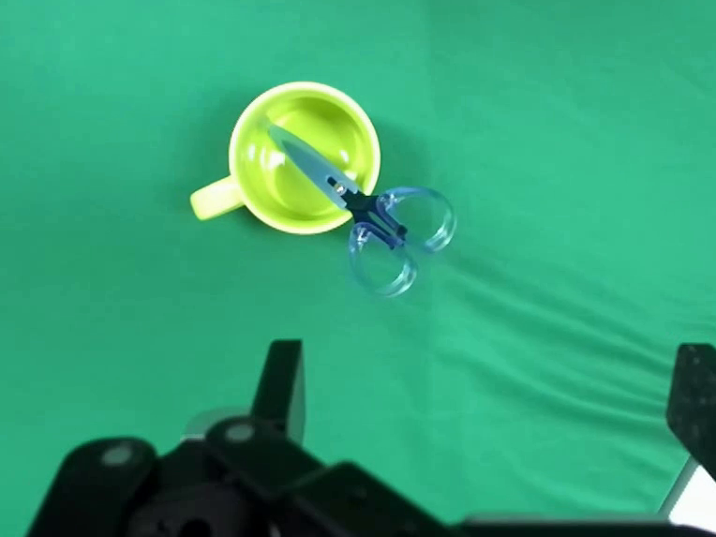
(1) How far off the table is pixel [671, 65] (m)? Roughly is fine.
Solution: Roughly 0.00 metres
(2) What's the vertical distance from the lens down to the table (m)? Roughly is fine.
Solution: Roughly 0.50 metres
